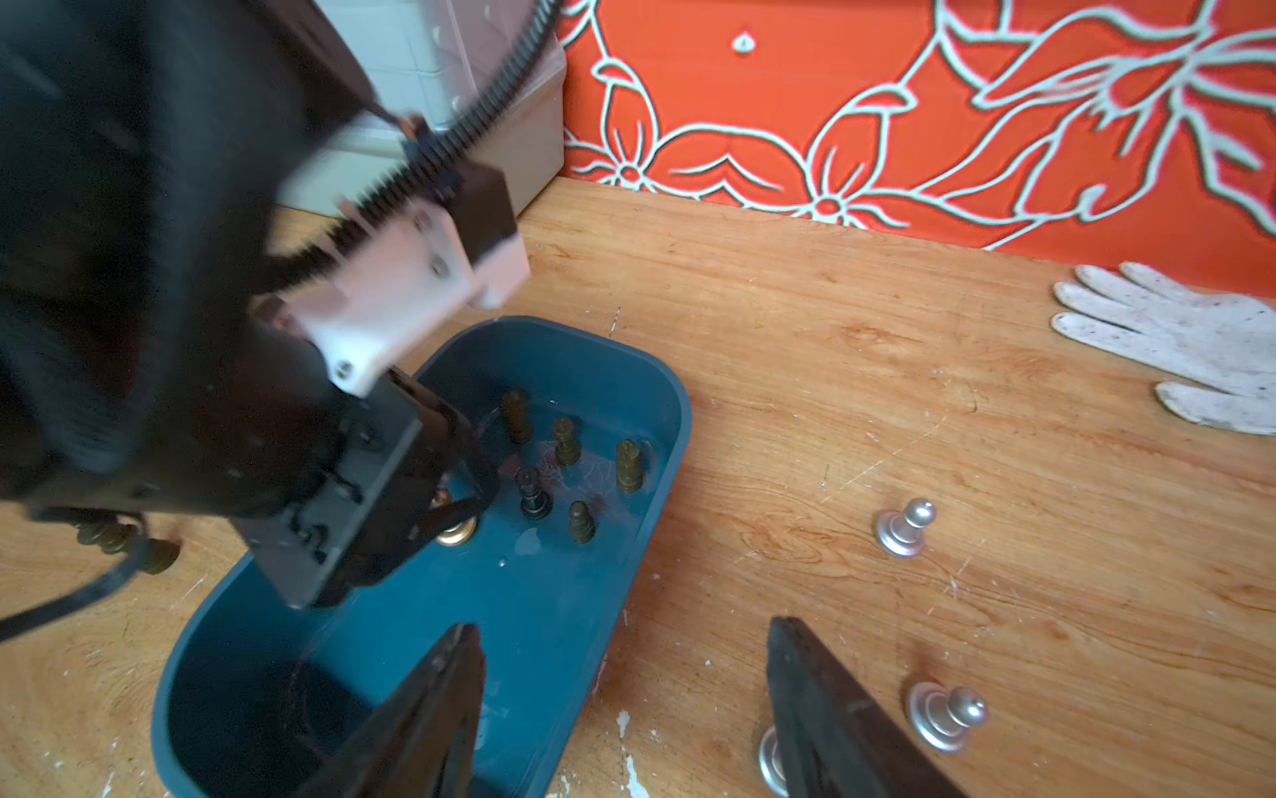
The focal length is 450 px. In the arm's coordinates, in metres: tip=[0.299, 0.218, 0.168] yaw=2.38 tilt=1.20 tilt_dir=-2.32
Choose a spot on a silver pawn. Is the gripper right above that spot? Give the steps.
Silver pawn: pixel (901, 527)
Going straight down, the gripper lands at: (639, 744)
Gap right in the picture: about 0.149 m
Gap up in the picture: about 0.090 m
Picture right, in the arm's axes = (cos(yaw), sin(yaw)) = (cos(2.38), sin(2.38)) = (-0.724, 0.690)
Picture up, in the arm's axes = (-sin(yaw), cos(yaw)) = (-0.690, -0.724)
Move = gap right * picture right + gap up * picture up = 0.149 * (-0.724, 0.690) + 0.090 * (-0.690, -0.724) = (-0.170, 0.038) m
Target = tip + move = (0.299, 0.218) + (-0.170, 0.038) = (0.129, 0.256) m
Length of the move = sqrt((-0.170)^2 + 0.038^2) = 0.174 m
Lined up (within 0.02 m)? 0.174 >= 0.02, so no
